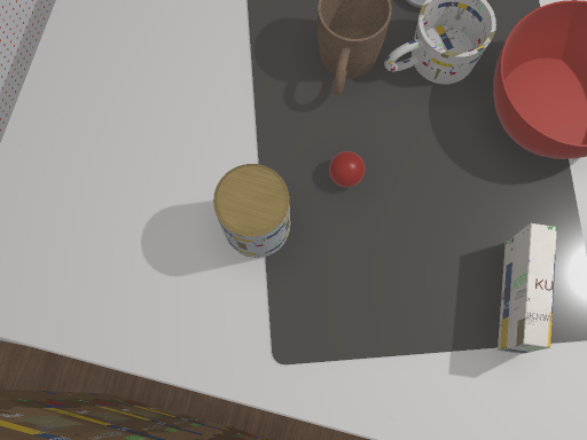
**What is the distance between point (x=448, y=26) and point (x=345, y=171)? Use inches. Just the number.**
9.1

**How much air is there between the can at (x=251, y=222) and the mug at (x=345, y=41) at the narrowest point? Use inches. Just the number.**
5.0

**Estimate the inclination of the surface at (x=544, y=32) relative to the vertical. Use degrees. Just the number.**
14

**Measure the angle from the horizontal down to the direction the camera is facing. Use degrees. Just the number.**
76

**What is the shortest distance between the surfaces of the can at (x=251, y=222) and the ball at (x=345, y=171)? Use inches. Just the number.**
2.4

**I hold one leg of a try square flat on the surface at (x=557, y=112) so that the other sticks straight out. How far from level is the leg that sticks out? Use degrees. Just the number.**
90

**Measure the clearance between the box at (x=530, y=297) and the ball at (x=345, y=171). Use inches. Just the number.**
6.8

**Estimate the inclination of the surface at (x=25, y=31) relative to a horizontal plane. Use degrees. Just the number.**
90

